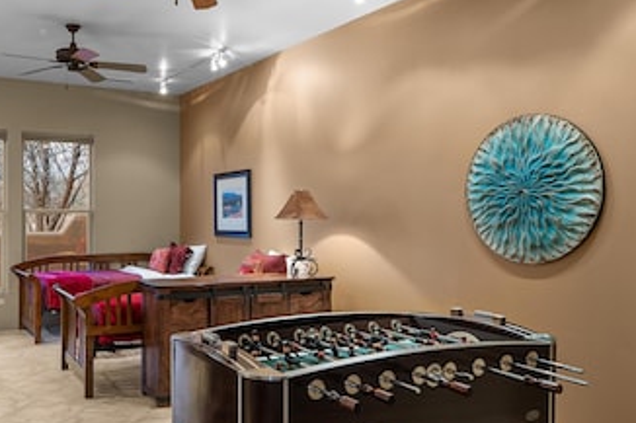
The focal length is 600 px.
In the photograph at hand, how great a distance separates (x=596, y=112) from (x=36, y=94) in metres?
6.22

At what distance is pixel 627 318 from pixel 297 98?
3584mm

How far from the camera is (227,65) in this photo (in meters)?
6.78

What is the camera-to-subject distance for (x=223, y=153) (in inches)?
285

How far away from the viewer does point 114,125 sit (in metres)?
7.77

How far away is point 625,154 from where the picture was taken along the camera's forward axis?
3.58m

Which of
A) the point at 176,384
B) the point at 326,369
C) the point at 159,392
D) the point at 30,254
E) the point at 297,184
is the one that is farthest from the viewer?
the point at 30,254

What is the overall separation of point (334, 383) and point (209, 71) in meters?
5.63

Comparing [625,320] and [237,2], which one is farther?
[237,2]

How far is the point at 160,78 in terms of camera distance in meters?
7.28

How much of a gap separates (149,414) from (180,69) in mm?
4205

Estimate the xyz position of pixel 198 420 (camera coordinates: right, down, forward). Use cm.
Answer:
(-45, 78, 216)

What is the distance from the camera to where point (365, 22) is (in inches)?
208

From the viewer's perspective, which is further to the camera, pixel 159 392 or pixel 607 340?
pixel 159 392

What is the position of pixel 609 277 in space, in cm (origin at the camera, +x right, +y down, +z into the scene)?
(158, 38, 362)

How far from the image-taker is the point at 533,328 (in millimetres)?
3968

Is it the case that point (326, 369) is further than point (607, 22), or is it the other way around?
point (607, 22)

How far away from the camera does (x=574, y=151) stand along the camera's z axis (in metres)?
3.76

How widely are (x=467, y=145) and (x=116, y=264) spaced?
5105 millimetres

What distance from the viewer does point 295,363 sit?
2361mm

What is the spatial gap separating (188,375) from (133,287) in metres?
2.51

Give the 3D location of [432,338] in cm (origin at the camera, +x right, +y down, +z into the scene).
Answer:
(50, 58, 283)

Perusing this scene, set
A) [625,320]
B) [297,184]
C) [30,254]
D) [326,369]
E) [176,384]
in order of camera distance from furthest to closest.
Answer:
[30,254] → [297,184] → [625,320] → [176,384] → [326,369]
